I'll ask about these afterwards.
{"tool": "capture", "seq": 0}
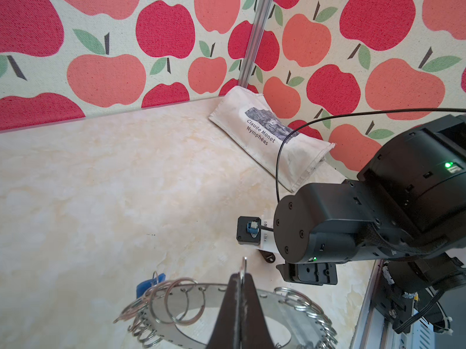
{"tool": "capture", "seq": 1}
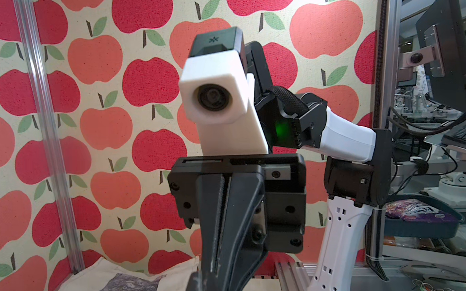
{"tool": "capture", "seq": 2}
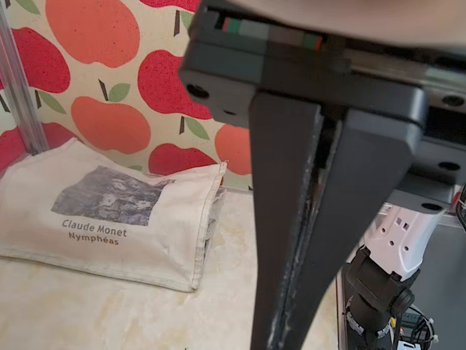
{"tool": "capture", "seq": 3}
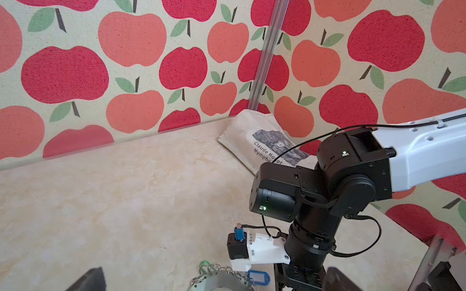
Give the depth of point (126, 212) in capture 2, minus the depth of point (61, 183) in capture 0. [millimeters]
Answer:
214
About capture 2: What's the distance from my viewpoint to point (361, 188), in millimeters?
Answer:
87
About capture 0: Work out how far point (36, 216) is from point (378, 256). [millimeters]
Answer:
479
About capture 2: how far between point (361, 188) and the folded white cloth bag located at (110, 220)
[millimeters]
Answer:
551
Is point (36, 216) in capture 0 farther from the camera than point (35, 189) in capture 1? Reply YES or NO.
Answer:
NO.
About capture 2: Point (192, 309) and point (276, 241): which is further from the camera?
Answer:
point (192, 309)
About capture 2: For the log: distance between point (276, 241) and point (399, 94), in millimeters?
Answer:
50
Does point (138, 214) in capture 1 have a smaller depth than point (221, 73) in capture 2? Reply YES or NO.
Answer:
NO.
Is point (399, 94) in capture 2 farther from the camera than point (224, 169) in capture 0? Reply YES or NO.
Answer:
NO.
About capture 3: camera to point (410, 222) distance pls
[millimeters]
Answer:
739
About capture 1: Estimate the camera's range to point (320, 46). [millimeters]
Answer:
676
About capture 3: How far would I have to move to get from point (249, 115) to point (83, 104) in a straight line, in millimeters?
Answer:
505
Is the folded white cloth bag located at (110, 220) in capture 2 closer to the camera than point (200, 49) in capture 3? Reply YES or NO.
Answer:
YES.
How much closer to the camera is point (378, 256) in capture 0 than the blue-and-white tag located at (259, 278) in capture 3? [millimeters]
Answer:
279
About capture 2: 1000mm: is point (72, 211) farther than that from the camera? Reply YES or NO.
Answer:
NO.
